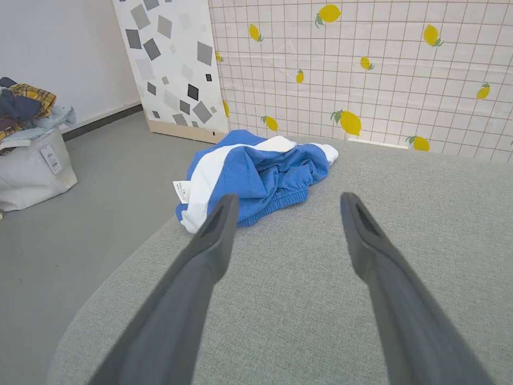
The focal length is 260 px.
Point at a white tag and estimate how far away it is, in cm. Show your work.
Pixel: (48, 154)
Edge pixels: (44, 146), (58, 173)
Size in pixels = √((58 - 44)² + (173 - 146)²) = 30 px
Real size ≈ 11.2 cm
Depth = focal length × real size / size in pixels = 260 × 11.2 / 30 = 97.1 cm
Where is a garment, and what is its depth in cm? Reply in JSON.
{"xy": [264, 177], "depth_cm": 34.0}
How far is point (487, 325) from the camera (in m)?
0.20
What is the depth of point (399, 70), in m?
0.84
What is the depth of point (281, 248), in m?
0.29
